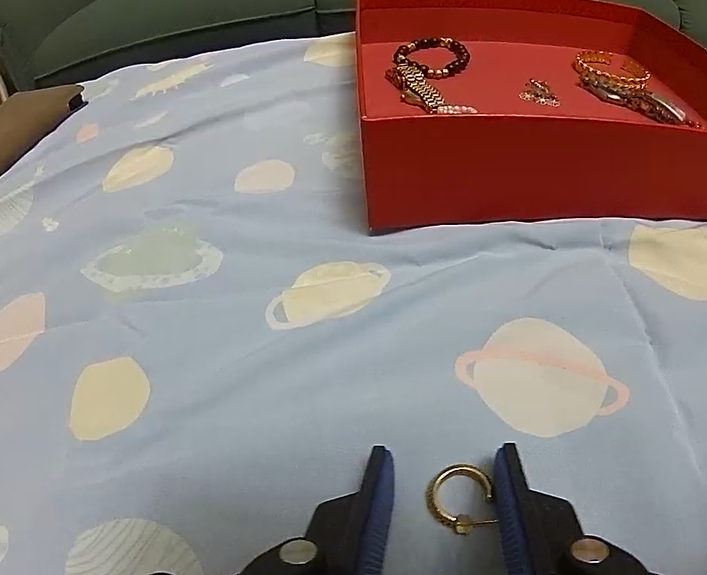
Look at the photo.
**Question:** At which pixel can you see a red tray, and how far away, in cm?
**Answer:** (599, 174), 16.2 cm

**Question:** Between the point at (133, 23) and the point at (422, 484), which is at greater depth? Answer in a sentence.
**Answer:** Seen from the camera, of the point at (133, 23) and the point at (422, 484) the further one is the point at (133, 23).

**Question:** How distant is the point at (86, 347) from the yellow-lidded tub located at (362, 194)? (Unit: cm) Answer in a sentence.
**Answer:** This image doesn't seem to have a yellow-lidded tub in it.

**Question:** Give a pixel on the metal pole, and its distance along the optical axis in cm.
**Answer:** I don't see a metal pole.

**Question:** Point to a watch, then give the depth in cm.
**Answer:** (418, 89), 25.7 cm

